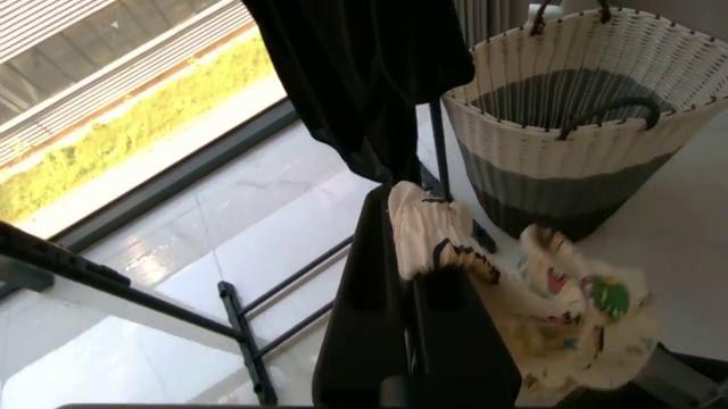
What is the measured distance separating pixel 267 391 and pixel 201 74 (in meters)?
2.705

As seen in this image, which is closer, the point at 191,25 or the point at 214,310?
the point at 214,310

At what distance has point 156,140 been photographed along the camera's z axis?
111.21 inches

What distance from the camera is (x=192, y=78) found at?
9.347 ft

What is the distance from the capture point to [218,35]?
9.508 feet

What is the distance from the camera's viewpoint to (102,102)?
2642mm

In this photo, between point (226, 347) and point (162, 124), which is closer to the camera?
point (226, 347)

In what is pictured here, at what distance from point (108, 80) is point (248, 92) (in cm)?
95.0

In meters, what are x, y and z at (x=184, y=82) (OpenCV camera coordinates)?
(-1.350, -0.928, 2.829)

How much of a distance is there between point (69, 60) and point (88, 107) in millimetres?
305

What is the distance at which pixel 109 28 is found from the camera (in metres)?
2.543

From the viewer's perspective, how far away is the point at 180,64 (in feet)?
9.289

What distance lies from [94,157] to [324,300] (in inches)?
102.51

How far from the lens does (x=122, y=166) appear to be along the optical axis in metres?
2.784

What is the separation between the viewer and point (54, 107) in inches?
98.23

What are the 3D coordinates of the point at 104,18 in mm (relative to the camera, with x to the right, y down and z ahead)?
(-1742, -1252, 2507)

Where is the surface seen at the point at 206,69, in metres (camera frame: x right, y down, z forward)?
(-1.206, -1.041, 2.878)

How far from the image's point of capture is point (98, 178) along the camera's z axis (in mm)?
2725

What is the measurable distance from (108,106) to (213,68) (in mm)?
784

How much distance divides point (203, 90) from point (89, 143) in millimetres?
874
